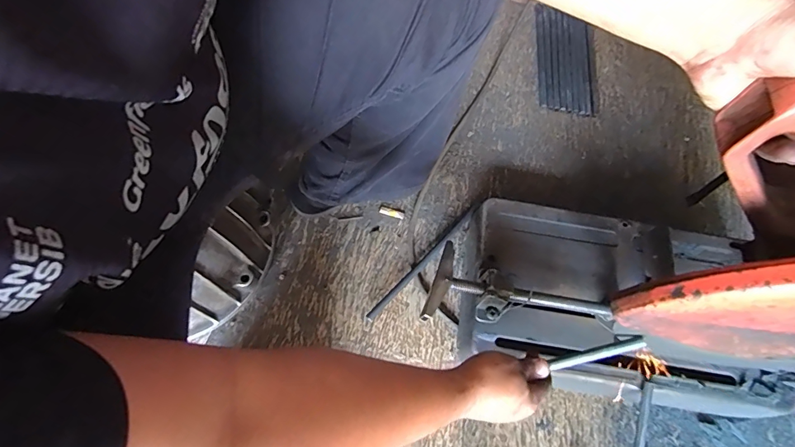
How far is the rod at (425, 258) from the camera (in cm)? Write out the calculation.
Endpoints: (479, 203), (367, 320)
True size ≈ 25.6 cm
Size in pixels = √((479 - 367)² + (320 - 203)²) = 162 px
Focal length ≈ 420 px
Distance from the camera = focal length × true size / size in pixels = 420 × 25.6 / 162 = 66.4 cm
